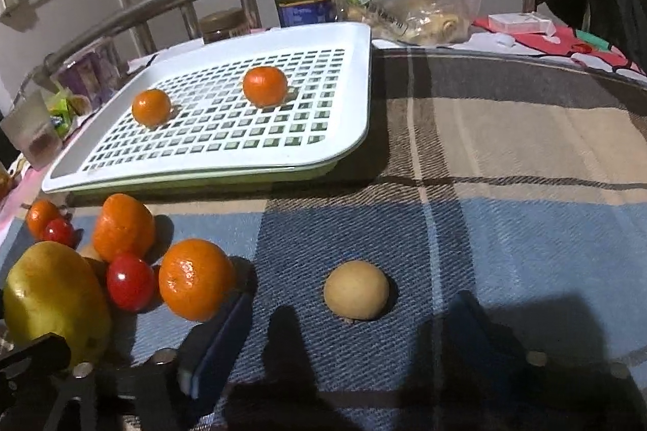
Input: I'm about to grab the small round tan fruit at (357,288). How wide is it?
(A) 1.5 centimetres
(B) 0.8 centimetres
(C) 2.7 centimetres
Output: C
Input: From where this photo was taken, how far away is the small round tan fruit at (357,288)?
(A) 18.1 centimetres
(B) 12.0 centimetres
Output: B
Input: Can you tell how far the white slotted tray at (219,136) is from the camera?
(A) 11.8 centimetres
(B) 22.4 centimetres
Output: B
